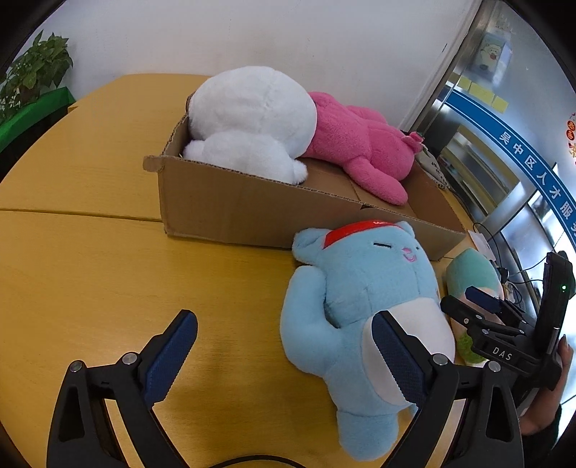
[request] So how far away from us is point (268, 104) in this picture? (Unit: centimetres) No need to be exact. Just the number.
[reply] 19
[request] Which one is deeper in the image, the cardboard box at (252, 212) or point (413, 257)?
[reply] cardboard box at (252, 212)
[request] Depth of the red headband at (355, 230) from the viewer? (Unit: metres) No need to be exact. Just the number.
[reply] 0.18
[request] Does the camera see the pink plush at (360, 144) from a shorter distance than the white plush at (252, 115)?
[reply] Nope
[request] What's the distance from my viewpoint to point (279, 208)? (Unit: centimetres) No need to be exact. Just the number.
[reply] 18
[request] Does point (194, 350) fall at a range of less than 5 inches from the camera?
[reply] Nope
